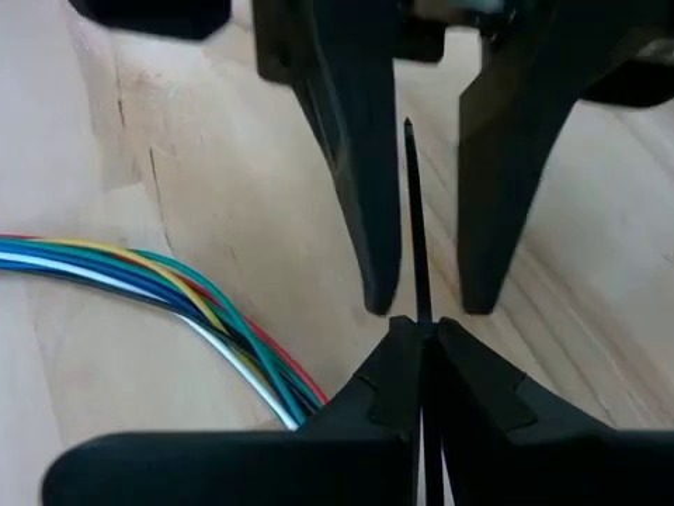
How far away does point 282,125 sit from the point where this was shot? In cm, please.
approximately 22.4 cm

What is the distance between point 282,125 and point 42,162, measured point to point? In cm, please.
approximately 10.2 cm

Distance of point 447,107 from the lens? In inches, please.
approximately 9.4 in

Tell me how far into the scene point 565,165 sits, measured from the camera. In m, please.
approximately 0.227 m

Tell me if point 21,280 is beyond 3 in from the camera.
yes

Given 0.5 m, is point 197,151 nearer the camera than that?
yes

